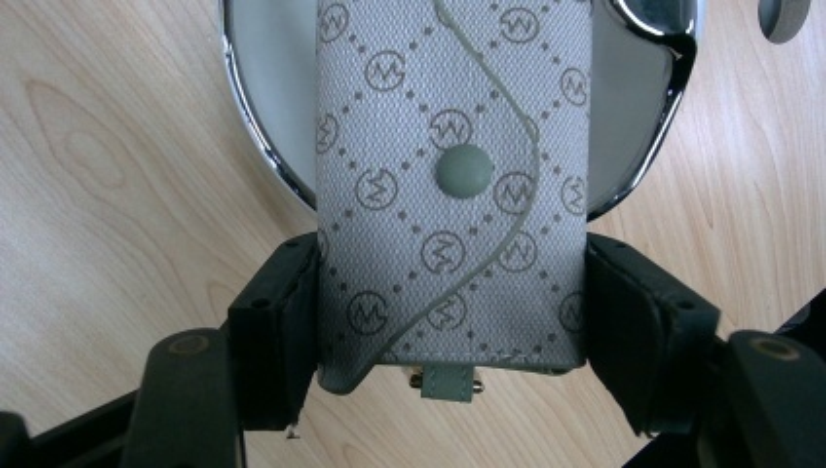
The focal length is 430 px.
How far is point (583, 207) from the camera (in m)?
0.08
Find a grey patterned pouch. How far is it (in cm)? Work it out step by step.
Location: (454, 77)
Opposite edges: (318, 196), (583, 196)
Apparent size = 583 − 318 = 265 px
Actual size ≈ 5.2 cm
Depth = focal length × actual size / apparent size = 430 × 5.2 / 265 = 8.4 cm
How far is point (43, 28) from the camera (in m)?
0.15
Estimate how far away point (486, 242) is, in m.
0.08
